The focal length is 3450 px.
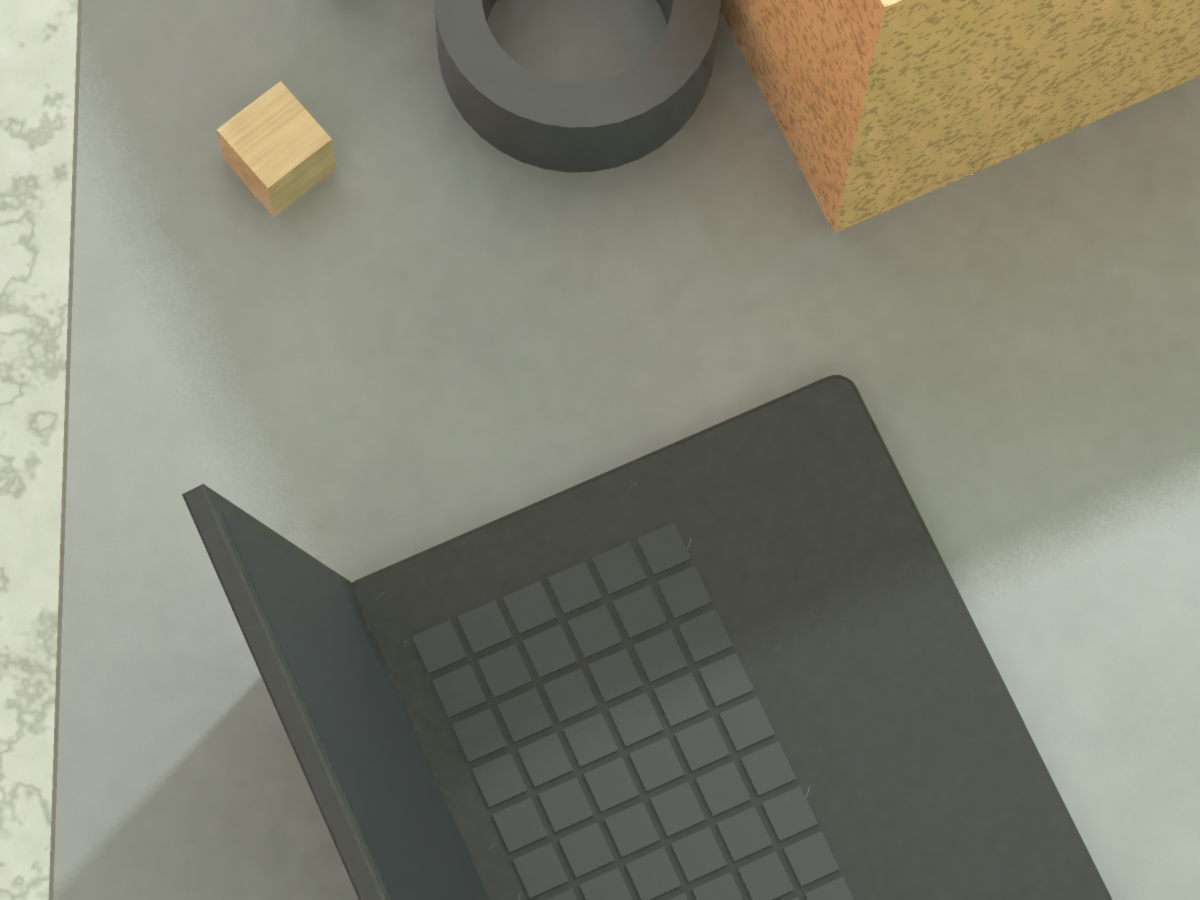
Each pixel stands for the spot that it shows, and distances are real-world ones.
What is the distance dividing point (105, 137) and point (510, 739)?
301 mm

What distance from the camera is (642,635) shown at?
4.357ft

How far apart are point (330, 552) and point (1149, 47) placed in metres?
0.38

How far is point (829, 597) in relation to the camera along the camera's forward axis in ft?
4.38

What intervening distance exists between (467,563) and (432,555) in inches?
0.55

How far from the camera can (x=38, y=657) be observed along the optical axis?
85.54 inches

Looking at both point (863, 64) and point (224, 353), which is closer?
point (863, 64)

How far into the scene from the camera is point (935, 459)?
1.36 metres

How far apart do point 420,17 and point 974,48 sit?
26.4 centimetres

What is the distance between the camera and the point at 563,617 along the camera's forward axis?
1.33 m

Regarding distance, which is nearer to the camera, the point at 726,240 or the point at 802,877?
the point at 802,877

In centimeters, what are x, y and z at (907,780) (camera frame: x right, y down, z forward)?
(11.7, 12.6, 131.3)

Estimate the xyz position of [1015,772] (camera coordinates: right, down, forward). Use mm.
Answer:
(158, 123, 1315)

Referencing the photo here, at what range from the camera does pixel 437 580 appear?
133.3 centimetres

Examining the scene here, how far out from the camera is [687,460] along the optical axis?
134.9 cm

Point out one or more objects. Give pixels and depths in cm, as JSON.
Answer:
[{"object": "block", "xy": [277, 149], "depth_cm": 136.2}]

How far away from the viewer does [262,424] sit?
1.36m
